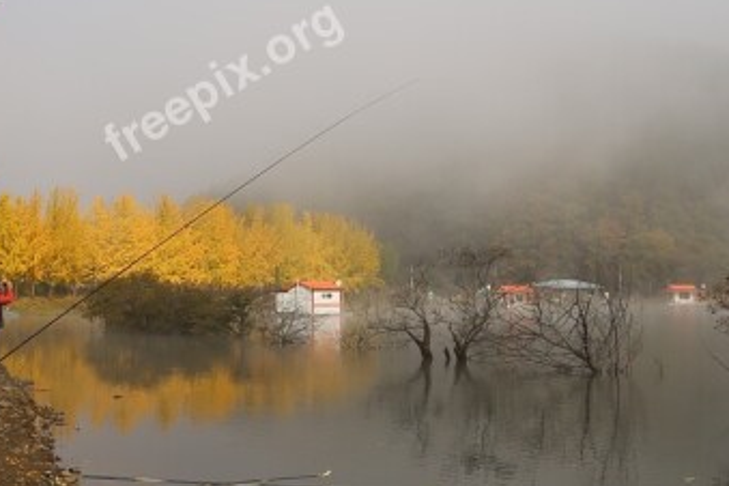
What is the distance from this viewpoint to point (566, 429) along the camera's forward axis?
76.8ft

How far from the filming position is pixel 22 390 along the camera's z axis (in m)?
23.8

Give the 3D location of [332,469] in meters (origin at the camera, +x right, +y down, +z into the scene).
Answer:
(-0.60, 3.89, 17.44)

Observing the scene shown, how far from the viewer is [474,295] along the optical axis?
39.7m

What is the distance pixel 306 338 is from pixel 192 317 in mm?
6214

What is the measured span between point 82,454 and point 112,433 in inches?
104

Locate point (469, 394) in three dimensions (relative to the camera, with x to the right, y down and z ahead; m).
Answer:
(3.05, 4.43, 30.03)

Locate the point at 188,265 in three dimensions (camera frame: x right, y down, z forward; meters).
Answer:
(-14.18, 1.74, 77.91)

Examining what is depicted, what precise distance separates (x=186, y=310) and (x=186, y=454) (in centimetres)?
3553

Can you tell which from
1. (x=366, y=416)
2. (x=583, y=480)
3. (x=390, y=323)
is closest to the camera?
(x=583, y=480)

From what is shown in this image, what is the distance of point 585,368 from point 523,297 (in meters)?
8.01

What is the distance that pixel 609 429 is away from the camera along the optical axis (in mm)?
23574

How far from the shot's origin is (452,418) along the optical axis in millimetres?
24824

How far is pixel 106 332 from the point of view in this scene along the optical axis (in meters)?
53.2

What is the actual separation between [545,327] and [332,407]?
13493 millimetres

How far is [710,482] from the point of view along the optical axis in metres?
18.0

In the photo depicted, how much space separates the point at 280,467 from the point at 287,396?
10.1 m

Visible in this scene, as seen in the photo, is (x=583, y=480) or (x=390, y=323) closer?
(x=583, y=480)

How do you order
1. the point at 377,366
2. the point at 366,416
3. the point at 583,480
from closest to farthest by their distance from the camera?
the point at 583,480 → the point at 366,416 → the point at 377,366

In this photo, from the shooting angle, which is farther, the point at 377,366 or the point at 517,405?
the point at 377,366

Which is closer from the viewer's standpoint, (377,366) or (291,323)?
(377,366)

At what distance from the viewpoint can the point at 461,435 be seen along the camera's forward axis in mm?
22051

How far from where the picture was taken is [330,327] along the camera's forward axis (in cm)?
6663
